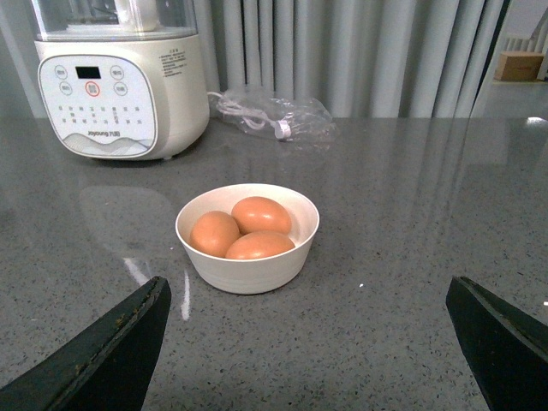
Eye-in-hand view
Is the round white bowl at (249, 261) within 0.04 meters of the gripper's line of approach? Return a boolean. False
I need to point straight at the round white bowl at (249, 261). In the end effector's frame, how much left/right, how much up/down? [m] left: 0.026; down: 0.080
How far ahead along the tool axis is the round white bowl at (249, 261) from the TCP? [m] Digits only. 0.111
